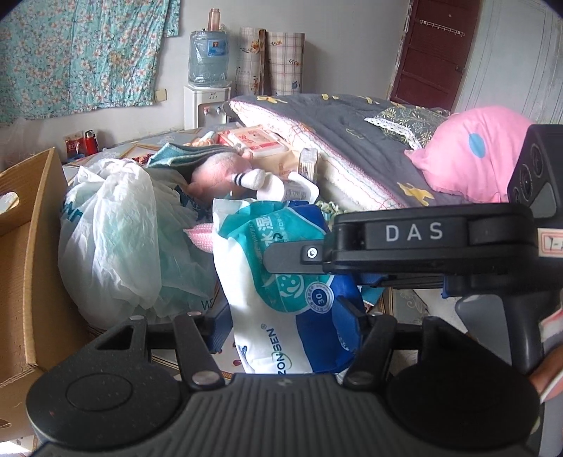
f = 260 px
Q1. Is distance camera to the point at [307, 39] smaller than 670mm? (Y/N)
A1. N

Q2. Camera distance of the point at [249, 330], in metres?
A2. I'd say 0.138m.

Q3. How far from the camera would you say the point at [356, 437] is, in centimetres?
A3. About 4.0cm.

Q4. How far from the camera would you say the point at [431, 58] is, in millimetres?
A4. The point at [431, 58] sits about 1870mm away.

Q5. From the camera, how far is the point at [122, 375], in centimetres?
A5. The camera is 5.4cm from the point at [122, 375].

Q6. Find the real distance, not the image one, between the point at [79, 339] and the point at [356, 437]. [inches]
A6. I get 10.4in.

